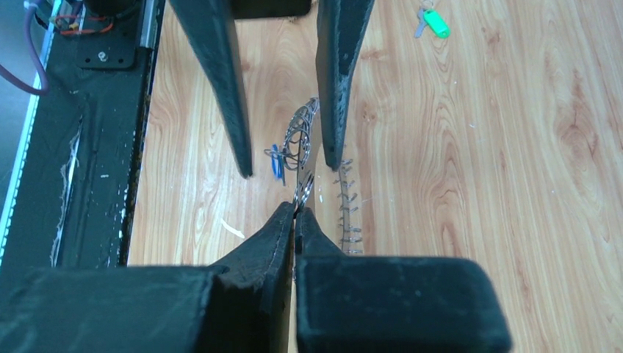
Can you tell how far the point at (281,221) is from the camera? (Unit: centimeters)
Answer: 12.2 cm
Can you tell how far the point at (441,101) is from the camera? (Unit: centimeters)
Answer: 41.3 cm
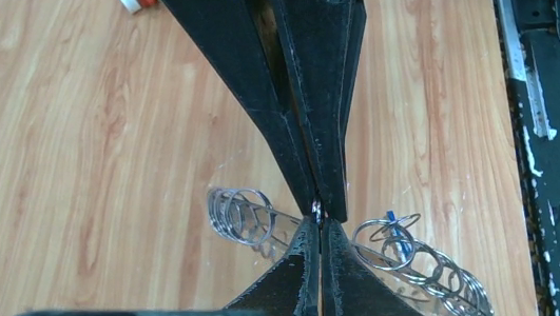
Can you tell how far the point at (39,76) is from the camera? (Unit: centimeters)
Answer: 50.8 cm
Can you tell how far the point at (103,204) is from the camera? (Unit: centimeters)
Answer: 42.3 cm
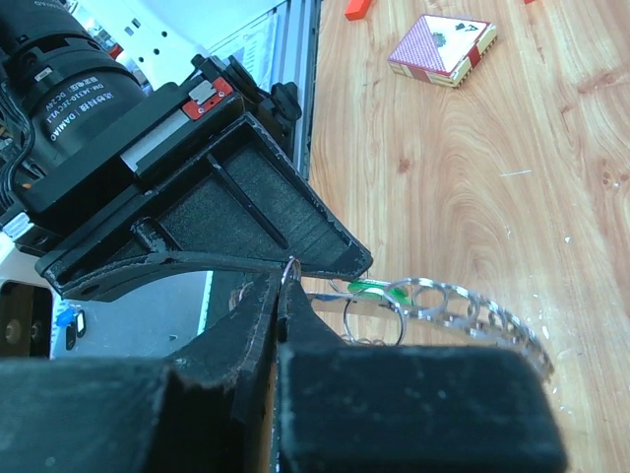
Can you tell how far the point at (379,25) is from the camera? (Unit: centimeters)
Answer: 53.8 cm
Can you tell how far the point at (627,54) is from the camera? (Unit: centimeters)
Answer: 34.6 cm
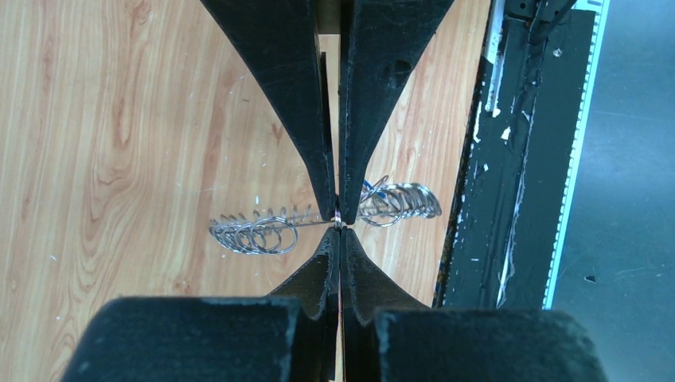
Can you tell how far the point at (526,167) is from the camera? (Unit: centimeters)
Answer: 38.7 cm
Can you tell how far the point at (255,292) is from the camera? (Unit: centimeters)
Answer: 37.5 cm
